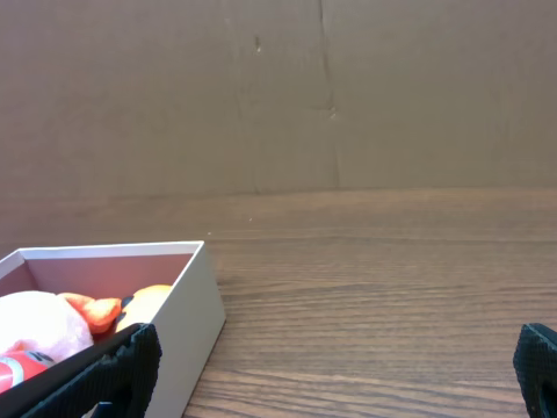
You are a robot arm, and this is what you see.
I need the approach-axis distance from the fingertips to the box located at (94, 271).
Answer:
Still 9.3 inches.
Project the fingertip-to-orange toy located at (99, 311) vector onto the approach axis: how long is it?
Answer:
Close to 7.9 inches.
how far sideways is the orange toy located at (99, 311) from the tool tip
Answer:
Probably 8.5 inches left.
Operator check: the box left or right of TCP?
Answer:
I'm going with left.
